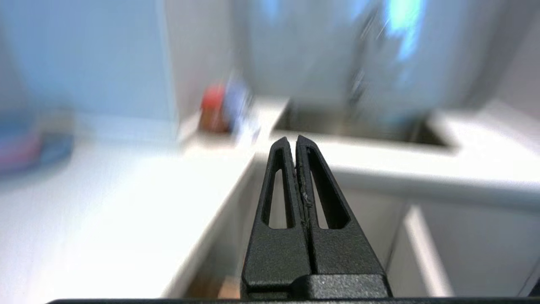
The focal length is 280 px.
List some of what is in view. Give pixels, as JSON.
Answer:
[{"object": "white countertop", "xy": [127, 220]}]

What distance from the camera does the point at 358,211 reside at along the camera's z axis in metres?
0.646

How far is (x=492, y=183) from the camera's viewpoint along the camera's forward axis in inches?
21.12
